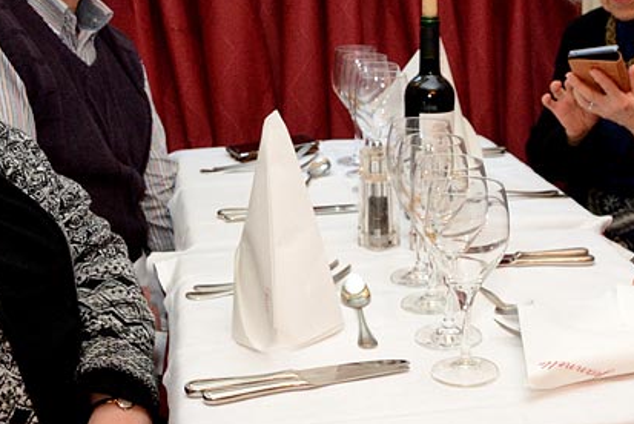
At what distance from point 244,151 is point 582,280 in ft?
3.37

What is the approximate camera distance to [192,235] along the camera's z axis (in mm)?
1865

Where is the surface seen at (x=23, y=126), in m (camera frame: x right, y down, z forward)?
(-0.55, -0.16, 2.14)

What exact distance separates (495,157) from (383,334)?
98cm

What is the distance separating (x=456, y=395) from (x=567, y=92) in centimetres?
121

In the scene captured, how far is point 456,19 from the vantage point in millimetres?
3078

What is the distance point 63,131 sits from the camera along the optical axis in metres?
2.20

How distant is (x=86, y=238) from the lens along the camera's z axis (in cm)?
178

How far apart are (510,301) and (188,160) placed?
111 centimetres

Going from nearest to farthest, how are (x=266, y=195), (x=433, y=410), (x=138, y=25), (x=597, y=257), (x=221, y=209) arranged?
1. (x=433, y=410)
2. (x=266, y=195)
3. (x=597, y=257)
4. (x=221, y=209)
5. (x=138, y=25)

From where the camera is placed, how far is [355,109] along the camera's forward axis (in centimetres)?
215

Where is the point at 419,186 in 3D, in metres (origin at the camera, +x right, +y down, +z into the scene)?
(0.13, -0.03, 1.32)

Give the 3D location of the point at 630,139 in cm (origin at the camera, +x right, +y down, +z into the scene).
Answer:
(70, -17, 231)

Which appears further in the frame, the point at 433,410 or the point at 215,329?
the point at 215,329

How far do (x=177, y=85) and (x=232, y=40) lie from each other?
0.20 metres

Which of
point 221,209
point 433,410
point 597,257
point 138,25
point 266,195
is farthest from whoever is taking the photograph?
point 138,25

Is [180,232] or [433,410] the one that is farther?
[180,232]

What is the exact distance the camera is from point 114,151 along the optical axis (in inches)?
92.6

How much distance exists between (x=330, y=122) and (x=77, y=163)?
1035mm

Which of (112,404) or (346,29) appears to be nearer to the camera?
(112,404)

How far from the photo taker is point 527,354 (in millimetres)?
1195

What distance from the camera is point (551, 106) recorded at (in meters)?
2.27

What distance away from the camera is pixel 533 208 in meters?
1.88
